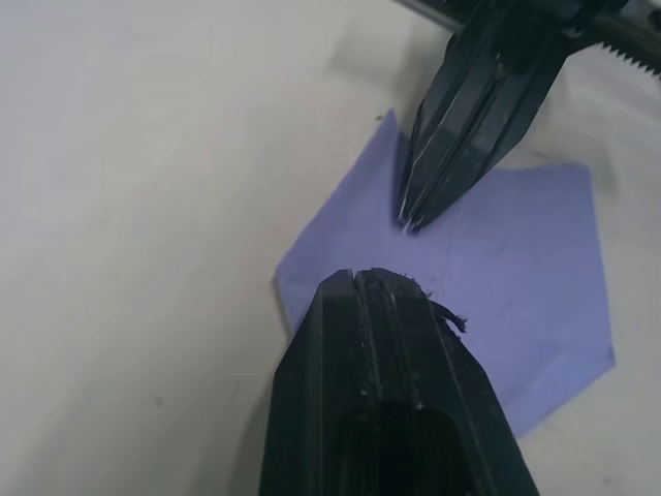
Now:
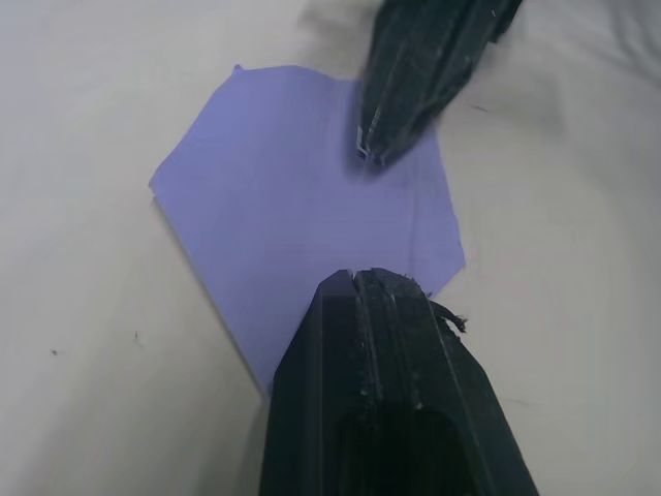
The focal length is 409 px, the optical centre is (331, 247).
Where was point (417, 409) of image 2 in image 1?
on the gripper
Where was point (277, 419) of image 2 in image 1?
on the gripper
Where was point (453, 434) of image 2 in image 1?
on the gripper
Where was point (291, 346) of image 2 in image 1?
on the gripper
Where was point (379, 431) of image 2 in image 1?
on the gripper
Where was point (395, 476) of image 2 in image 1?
on the gripper
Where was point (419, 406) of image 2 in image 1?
on the gripper
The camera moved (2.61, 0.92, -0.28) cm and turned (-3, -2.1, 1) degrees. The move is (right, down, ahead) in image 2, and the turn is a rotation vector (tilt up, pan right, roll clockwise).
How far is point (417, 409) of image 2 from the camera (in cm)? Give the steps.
In image 1: it moves with the camera, so can't triangulate
Estimated depth ~ 5.6 cm
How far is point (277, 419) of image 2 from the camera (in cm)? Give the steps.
In image 1: it moves with the camera, so can't triangulate
Estimated depth ~ 6.3 cm
